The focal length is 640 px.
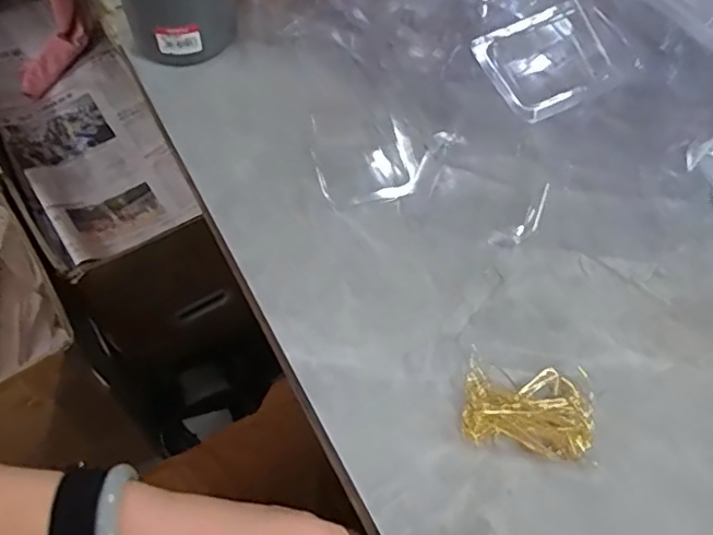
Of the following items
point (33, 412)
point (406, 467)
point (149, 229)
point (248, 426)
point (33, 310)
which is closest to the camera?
point (406, 467)

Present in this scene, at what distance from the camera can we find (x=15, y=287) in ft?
3.25

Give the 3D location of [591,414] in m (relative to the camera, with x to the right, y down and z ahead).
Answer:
(0.133, 0.083, 0.367)

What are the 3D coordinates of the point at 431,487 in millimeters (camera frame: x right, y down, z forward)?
(42, 122, 358)

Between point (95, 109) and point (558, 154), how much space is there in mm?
753

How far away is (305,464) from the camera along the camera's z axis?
1.613 feet

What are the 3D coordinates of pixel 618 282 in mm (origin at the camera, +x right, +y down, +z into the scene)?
(174, 10, 428)

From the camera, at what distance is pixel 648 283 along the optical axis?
42.7cm

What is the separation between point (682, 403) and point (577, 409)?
7.0 centimetres

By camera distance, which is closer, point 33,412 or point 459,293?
point 459,293

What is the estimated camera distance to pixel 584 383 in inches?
15.14

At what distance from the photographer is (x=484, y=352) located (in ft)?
1.30

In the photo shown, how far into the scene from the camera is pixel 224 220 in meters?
0.45

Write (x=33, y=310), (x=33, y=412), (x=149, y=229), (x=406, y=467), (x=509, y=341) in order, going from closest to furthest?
(x=406, y=467) < (x=509, y=341) < (x=33, y=412) < (x=149, y=229) < (x=33, y=310)

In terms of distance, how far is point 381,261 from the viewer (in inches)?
16.71

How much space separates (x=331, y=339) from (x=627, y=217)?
22.7cm

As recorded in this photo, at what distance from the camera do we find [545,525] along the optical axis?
35.3cm

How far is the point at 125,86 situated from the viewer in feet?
3.24

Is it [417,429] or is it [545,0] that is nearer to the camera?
[417,429]

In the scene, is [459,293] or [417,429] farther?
[459,293]

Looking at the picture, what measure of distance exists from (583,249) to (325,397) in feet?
0.67

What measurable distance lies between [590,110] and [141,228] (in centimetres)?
59.9

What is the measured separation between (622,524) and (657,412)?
0.07 meters
